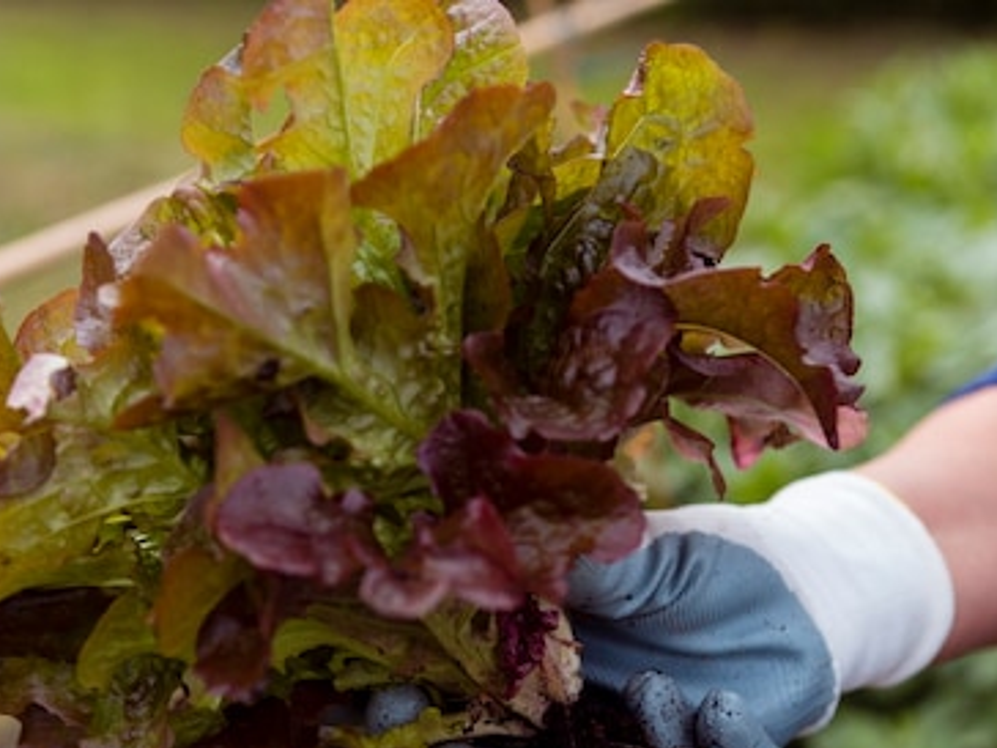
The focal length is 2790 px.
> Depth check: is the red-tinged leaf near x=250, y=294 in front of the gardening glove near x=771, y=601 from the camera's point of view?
yes
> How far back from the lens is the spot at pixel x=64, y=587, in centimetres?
about 104.7 centimetres
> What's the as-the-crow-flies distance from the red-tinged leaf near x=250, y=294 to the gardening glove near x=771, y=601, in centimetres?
about 34.9 centimetres
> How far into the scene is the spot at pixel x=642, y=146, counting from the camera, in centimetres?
about 106.2 centimetres
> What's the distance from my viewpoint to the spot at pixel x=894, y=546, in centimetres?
about 125.8 centimetres
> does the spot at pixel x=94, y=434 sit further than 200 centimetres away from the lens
no
